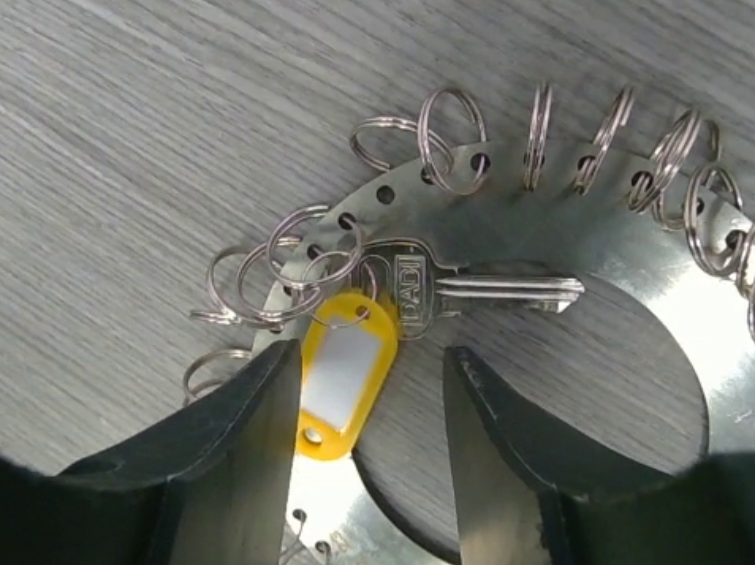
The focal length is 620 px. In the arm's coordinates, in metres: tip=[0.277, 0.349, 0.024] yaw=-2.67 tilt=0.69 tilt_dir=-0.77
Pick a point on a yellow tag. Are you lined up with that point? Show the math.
Yellow tag: pixel (344, 388)
Where the gripper would land if lowered vertically: (371, 357)
Offset right in the picture ≈ -0.008 m
Offset up in the picture ≈ -0.008 m
Picture right, in the arm's axes = (cos(yaw), sin(yaw)) = (cos(-2.67), sin(-2.67)) = (-0.891, -0.454)
Picture up, in the arm's axes = (-sin(yaw), cos(yaw)) = (0.454, -0.891)
Move = offset right · picture right + offset up · picture up = -0.008 · (-0.891, -0.454) + (-0.008) · (0.454, -0.891) = (0.003, 0.011) m
Goal = tip + move = (0.277, 0.349) + (0.003, 0.011) = (0.280, 0.360) m
Length of the move = √(0.003² + 0.011²) = 0.011 m
Lined up (within 0.02 m)? 0.011 < 0.02, so yes
